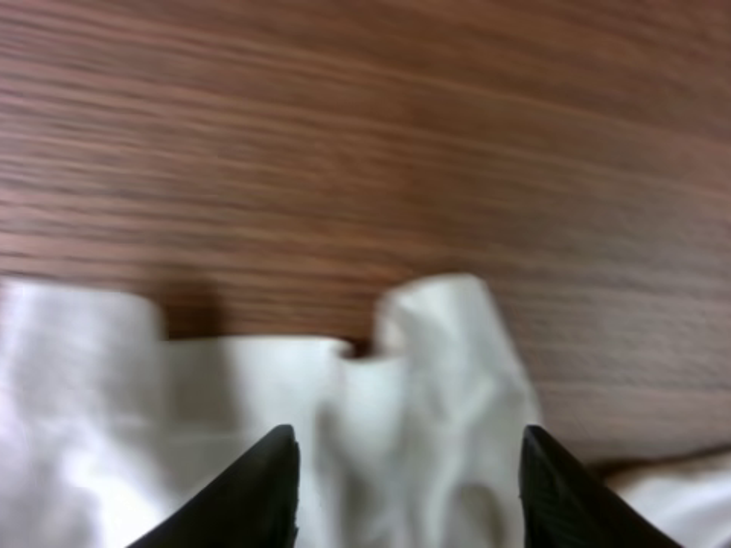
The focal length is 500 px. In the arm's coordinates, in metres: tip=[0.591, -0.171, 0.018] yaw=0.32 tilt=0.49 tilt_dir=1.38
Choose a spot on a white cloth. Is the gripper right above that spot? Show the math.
White cloth: pixel (93, 417)
Going straight down, the gripper lands at: (392, 423)
Offset right in the image: about -0.059 m
Offset up in the image: about 0.006 m
Image right, in the arm's axes = (cos(yaw), sin(yaw)) = (cos(0.32), sin(0.32)) = (0.949, 0.315)
Image up, in the arm's axes = (-sin(yaw), cos(yaw)) = (-0.315, 0.949)
Move = offset right * image right + offset up * image up = -0.059 * (0.949, 0.315) + 0.006 * (-0.315, 0.949) = (-0.058, -0.013) m
Goal = tip + move = (0.591, -0.171) + (-0.058, -0.013) = (0.533, -0.184) m
Distance to move = sqrt((-0.058)^2 + (-0.013)^2) = 0.059 m
Lined up (within 0.02 m)? 0.059 >= 0.02, so no
